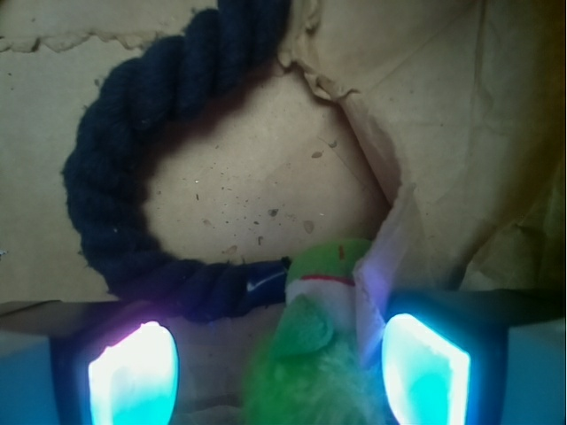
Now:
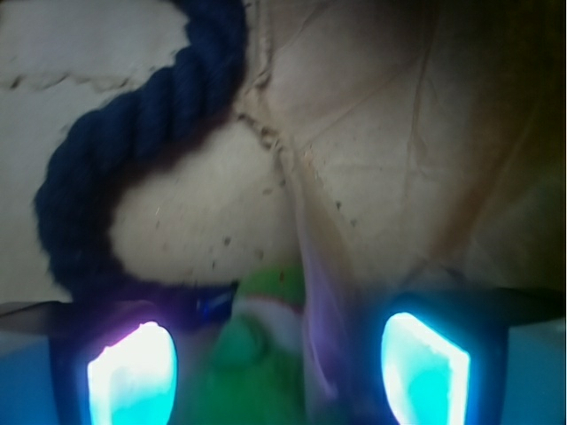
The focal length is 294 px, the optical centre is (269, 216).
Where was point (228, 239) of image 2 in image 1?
[274, 211]
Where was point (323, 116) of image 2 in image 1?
[378, 66]
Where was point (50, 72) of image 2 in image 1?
[72, 31]
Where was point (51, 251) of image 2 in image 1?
[82, 230]
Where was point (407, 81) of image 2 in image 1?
[467, 26]
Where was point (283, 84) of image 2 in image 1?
[333, 30]
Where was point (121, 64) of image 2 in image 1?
[151, 18]
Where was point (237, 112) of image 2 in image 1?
[284, 63]
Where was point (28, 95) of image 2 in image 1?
[49, 58]
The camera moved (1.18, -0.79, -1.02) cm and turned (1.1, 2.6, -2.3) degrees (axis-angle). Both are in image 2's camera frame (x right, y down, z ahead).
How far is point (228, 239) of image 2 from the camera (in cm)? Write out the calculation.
Match in image 1: (274, 211)
Lens distortion: small
Corrected for the turn = (274, 211) rotated by (-1.1, -2.6, 2.3) degrees = (261, 217)
Shift in x = 261 - 228 = 33 px
Pixels from centre = 261 - 269 = -8 px
Depth = (focal length × move right - pixels from centre × move ahead) / shift = (294 × 1.18 - (-8) × (-1.02)) / 33 = (346.92 - 8.16) / 33 = 338.76 / 33 = 10.3 cm
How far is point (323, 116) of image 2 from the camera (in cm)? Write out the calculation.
Match in image 1: (378, 66)
Lens distortion: small
Corrected for the turn = (378, 66) rotated by (-1.1, -2.6, 2.3) degrees = (368, 79)
Shift in x = 368 - 323 = 45 px
Pixels from centre = 368 - 269 = 99 px
Depth = (focal length × move right - pixels from centre × move ahead) / shift = (294 × 1.18 - 99 × (-1.02)) / 45 = (346.92 - (-100.98)) / 45 = 447.9 / 45 = 10.0 cm
